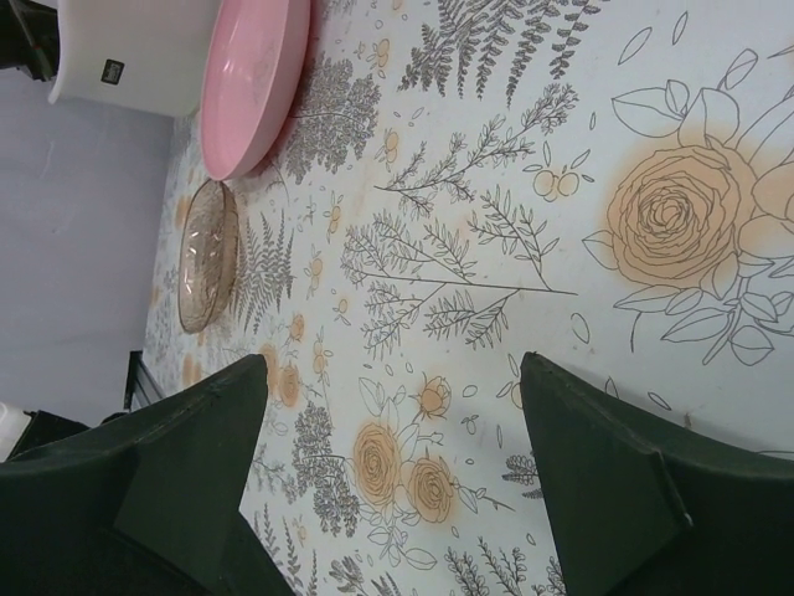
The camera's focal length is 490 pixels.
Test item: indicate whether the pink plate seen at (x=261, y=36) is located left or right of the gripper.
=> left
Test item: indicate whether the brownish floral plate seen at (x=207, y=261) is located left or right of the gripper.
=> left
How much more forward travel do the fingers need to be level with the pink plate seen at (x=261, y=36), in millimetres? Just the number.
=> 370
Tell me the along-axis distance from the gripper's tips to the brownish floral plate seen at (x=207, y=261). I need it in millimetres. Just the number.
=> 266
